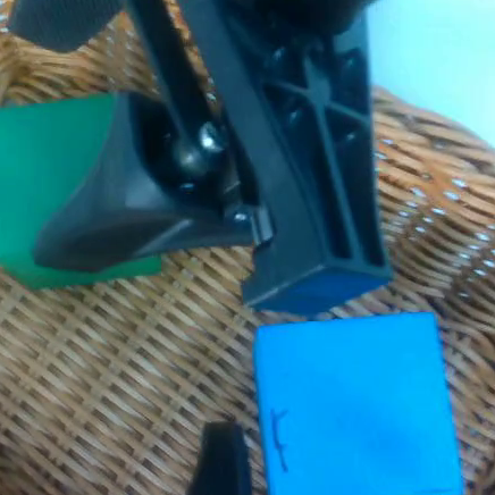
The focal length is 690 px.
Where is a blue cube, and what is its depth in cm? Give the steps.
Location: (355, 408)
Opposite edges: (259, 421), (451, 404)
Size in pixels = sqrt((451 - 259)**2 + (421 - 404)**2) = 193 px
True size ~ 5.1 cm
Depth = focal length * true size / size in pixels = 690 * 5.1 / 193 = 18.2 cm
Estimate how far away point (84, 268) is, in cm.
19.4
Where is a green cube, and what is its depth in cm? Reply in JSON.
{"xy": [42, 182], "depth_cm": 21.7}
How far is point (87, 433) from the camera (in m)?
0.24
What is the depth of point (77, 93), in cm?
27.8
